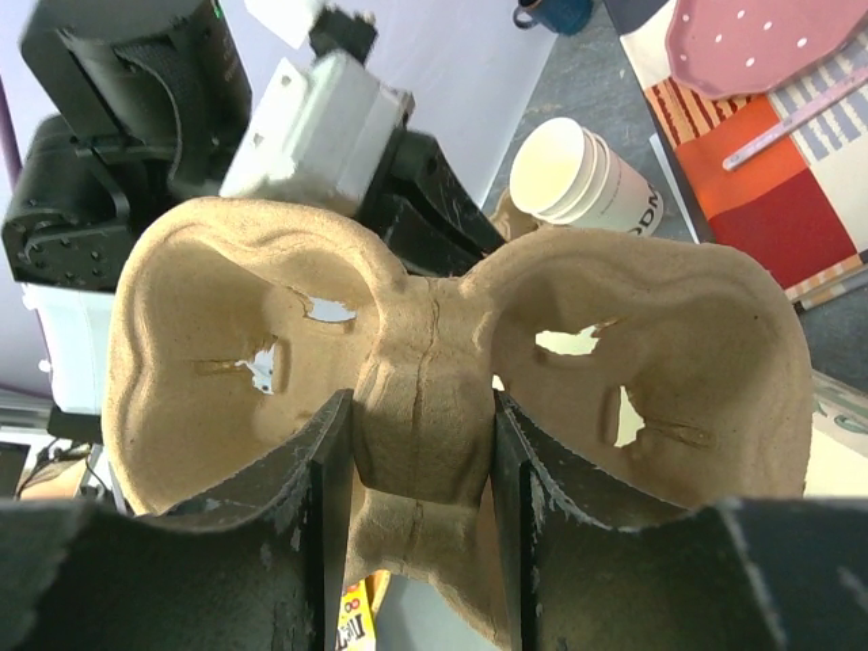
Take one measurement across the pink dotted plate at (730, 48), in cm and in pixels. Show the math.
True size ≈ 16.0 cm
Opposite edges: (667, 49), (837, 49)
Size in pixels = 837 - 667 = 170 px
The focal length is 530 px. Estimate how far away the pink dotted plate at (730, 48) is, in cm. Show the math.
Depth = focal length × true size / size in pixels = 530 × 16.0 / 170 = 49.9 cm
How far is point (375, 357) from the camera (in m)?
0.131
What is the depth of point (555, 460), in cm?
9.3
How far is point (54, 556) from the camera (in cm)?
3.2
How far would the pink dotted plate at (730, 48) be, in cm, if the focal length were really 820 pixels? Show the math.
Depth = focal length × true size / size in pixels = 820 × 16.0 / 170 = 77.2 cm
